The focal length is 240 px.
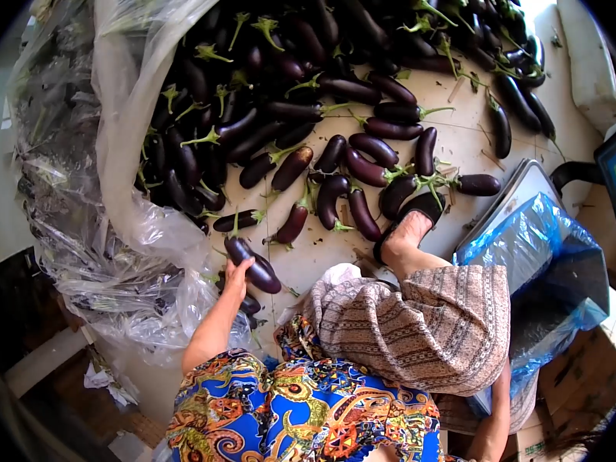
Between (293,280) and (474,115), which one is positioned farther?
(293,280)

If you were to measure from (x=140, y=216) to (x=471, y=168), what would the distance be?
81.5 centimetres

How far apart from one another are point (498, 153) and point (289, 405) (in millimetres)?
694

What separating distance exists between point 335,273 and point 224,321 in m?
0.273

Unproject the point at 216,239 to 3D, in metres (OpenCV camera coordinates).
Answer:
(-0.322, 0.030, 0.792)

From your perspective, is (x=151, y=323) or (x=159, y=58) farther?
(x=151, y=323)

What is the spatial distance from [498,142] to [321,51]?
1.616 ft

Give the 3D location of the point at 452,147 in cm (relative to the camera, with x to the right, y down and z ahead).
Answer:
(37.0, -21.5, 49.5)

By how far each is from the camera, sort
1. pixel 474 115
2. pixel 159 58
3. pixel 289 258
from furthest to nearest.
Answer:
pixel 289 258 > pixel 474 115 > pixel 159 58

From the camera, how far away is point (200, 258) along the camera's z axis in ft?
2.476

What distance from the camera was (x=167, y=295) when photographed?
30.71 inches

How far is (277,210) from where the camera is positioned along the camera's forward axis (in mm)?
671

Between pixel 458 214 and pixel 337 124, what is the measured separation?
39.5 cm

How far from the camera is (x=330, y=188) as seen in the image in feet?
1.885

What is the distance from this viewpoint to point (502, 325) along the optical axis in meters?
0.171

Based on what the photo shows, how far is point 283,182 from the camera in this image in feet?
2.016

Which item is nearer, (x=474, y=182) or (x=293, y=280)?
(x=474, y=182)

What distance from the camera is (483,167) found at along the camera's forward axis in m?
0.486

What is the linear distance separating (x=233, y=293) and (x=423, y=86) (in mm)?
717

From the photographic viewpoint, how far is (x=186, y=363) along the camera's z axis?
1.129 feet

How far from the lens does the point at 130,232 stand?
437 millimetres

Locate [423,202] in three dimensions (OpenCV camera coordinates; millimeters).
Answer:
(284, -70, 532)

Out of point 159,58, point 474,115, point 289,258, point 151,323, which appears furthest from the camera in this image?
point 151,323
